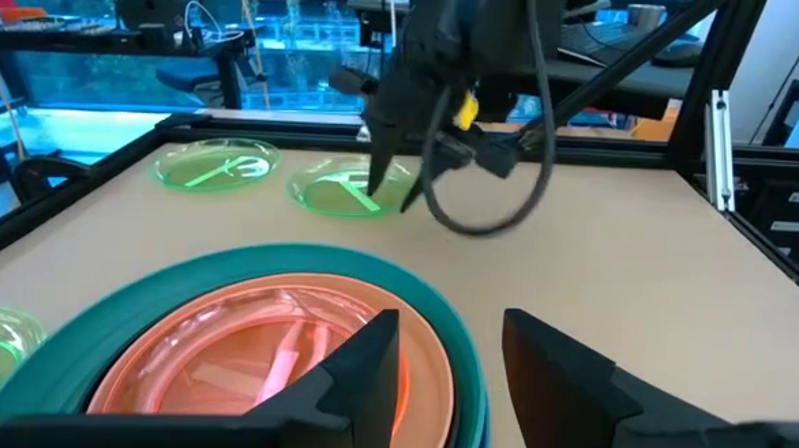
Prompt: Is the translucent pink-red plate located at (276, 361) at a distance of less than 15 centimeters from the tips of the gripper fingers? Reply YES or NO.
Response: NO

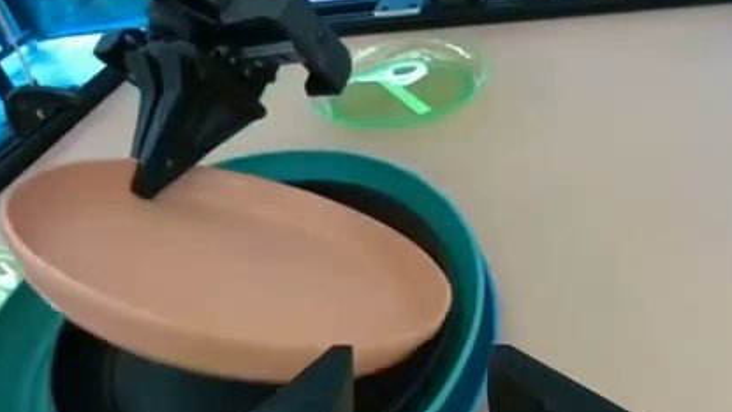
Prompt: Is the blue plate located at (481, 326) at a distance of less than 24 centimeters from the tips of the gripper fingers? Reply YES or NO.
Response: YES

